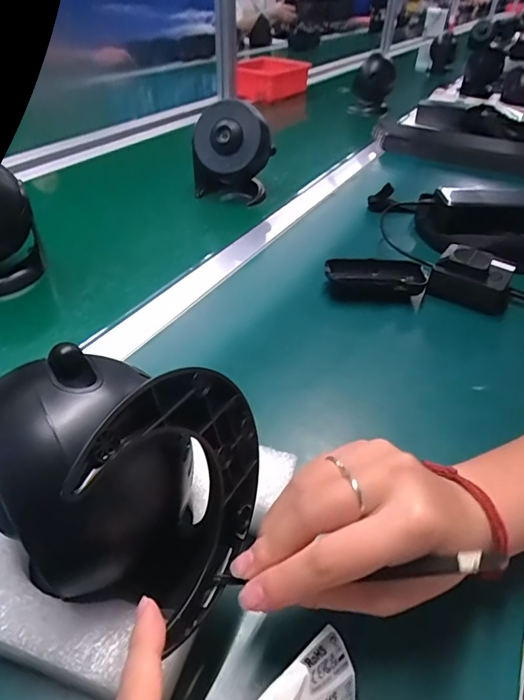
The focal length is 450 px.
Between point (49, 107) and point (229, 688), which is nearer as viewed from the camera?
point (229, 688)

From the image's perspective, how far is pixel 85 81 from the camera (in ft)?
4.251

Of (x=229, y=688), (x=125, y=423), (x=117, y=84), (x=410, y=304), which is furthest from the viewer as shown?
(x=117, y=84)

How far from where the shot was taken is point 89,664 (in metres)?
0.201

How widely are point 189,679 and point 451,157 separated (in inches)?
36.46

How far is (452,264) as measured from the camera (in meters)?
0.486

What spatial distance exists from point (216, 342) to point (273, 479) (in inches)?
12.19

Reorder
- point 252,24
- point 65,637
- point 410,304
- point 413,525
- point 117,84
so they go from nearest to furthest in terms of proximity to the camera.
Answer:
point 413,525 → point 65,637 → point 410,304 → point 117,84 → point 252,24

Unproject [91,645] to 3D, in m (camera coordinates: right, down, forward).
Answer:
(-0.078, 0.136, 0.206)

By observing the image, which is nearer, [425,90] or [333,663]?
[333,663]

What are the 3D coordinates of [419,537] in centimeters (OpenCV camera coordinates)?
(6.5, 7.8, 18.6)

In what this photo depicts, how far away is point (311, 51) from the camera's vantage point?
2095mm

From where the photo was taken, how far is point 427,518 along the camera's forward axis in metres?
0.188

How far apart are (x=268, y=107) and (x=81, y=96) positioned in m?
0.554

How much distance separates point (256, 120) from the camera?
0.639m

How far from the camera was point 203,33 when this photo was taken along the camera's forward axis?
1969mm

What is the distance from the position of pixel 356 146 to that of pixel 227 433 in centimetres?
121.3

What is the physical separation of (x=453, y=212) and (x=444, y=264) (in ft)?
0.457

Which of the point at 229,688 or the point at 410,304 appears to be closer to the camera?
the point at 229,688

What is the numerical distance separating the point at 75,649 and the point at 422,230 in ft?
1.973

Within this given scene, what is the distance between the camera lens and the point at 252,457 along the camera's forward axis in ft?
0.791

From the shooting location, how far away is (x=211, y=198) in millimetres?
725

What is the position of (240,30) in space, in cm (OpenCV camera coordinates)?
(-10.0, -149.3, 210.3)
